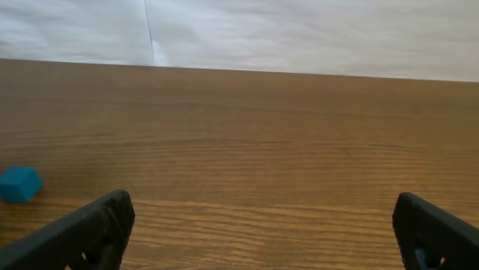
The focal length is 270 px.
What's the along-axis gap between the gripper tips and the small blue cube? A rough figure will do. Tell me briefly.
It's 6in.

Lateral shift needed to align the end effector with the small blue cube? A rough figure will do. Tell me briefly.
10in to the left to line up with the small blue cube.

